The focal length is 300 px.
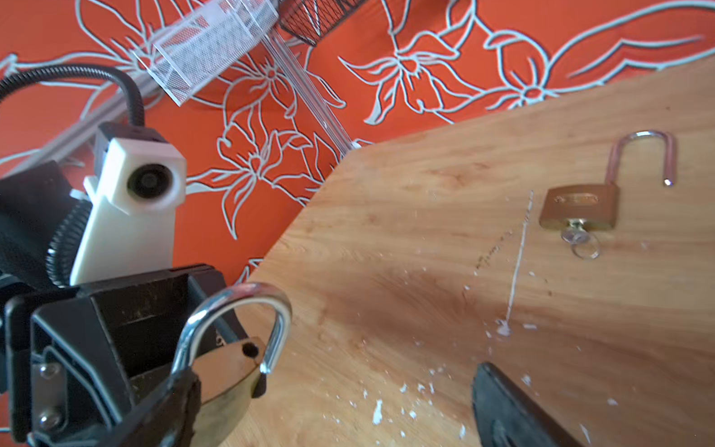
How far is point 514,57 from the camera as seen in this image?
0.493 metres

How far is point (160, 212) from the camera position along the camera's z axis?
0.160 metres

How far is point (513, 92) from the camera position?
21.03 inches

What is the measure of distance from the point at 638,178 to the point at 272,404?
0.467m

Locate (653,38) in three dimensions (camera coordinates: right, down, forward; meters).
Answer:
(0.366, -0.216, 0.393)

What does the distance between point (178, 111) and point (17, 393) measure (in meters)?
0.647

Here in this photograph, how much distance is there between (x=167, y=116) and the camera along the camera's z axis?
0.632 m

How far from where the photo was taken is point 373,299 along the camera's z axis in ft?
1.368

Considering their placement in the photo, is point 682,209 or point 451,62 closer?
point 682,209

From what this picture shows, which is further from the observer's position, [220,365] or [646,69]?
[646,69]

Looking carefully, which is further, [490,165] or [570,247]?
[490,165]

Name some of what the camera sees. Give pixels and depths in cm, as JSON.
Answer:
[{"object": "key", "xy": [575, 233], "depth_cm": 30.5}]

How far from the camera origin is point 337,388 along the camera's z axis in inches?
13.97

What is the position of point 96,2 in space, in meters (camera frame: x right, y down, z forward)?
(-0.518, -0.410, 0.543)

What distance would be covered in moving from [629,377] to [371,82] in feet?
2.088

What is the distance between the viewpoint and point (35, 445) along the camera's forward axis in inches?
5.04

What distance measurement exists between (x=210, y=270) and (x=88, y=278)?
0.205 feet

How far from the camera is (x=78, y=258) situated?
153 mm
